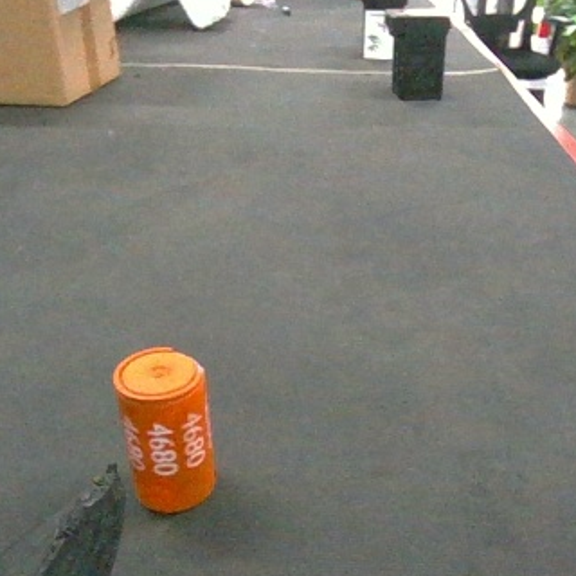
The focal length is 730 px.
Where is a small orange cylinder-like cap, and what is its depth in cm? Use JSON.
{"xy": [159, 384], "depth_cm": 36.1}
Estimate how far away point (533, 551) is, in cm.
37.9
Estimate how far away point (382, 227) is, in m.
0.76
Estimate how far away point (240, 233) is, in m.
0.74
